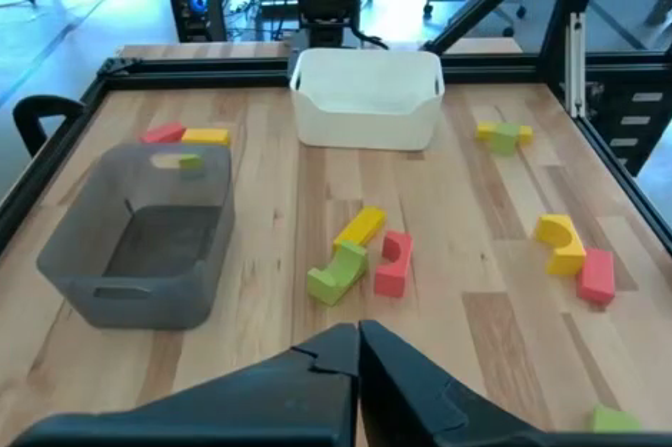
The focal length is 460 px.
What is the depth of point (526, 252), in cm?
48.9
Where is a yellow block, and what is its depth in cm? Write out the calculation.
Position in the image: (556, 233)
Endpoints: (550, 214), (570, 274)
Apparent size = sqrt((570 - 550)^2 + (274 - 214)^2) = 63 px
Actual size ≈ 6.7 cm
Distance = focal length * actual size / apparent size = 460 * 6.7 / 63 = 48.9 cm
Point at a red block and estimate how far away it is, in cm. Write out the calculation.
Position in the image: (595, 277)
Endpoints: (578, 277), (614, 277)
Apparent size = 614 - 578 = 36 px
Actual size ≈ 3.3 cm
Distance = focal length * actual size / apparent size = 460 * 3.3 / 36 = 42.2 cm
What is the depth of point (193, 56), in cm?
80.5
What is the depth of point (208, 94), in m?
0.735
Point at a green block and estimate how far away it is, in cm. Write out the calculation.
Position in the image: (330, 280)
Endpoints: (314, 296), (360, 246)
Apparent size = sqrt((360 - 314)^2 + (296 - 246)^2) = 68 px
Actual size ≈ 6.7 cm
Distance = focal length * actual size / apparent size = 460 * 6.7 / 68 = 45.3 cm
